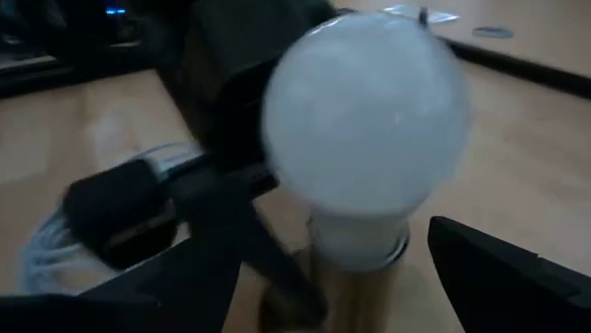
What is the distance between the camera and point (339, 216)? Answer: 3.7 in.
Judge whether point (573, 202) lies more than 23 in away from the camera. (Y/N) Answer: N.
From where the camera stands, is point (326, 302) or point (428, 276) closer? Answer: Point (326, 302).
